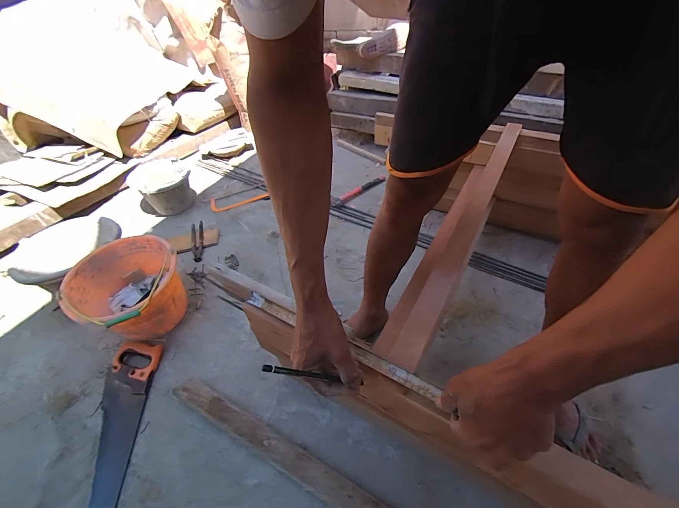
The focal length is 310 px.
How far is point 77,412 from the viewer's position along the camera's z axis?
2.521 ft

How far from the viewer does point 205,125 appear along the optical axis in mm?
1692

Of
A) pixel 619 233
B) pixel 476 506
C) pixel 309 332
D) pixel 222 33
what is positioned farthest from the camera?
pixel 222 33

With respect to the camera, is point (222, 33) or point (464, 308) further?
point (222, 33)

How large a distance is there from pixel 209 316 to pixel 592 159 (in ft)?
3.274

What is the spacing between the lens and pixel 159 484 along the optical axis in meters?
0.668

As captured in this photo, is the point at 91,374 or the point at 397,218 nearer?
the point at 397,218

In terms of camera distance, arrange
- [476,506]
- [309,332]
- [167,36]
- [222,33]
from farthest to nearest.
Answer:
[167,36], [222,33], [476,506], [309,332]

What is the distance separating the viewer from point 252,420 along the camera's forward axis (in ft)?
2.434

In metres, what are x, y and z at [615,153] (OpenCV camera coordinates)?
(0.403, -0.148, 0.447)

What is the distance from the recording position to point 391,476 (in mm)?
658

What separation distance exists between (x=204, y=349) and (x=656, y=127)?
1.050 metres

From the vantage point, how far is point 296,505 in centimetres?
63.5

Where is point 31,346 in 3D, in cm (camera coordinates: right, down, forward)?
(-90.7, 27.3, 90.2)

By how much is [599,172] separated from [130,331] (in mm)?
1097

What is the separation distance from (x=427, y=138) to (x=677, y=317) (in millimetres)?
394

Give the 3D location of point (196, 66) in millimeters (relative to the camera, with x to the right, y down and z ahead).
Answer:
(-837, -1100, 1794)

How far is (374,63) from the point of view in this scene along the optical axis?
141.2 cm

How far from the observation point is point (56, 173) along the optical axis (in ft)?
4.285

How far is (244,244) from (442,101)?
901 mm

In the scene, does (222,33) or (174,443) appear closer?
(174,443)

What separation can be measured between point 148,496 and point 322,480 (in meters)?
0.379

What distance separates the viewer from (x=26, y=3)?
136.7cm
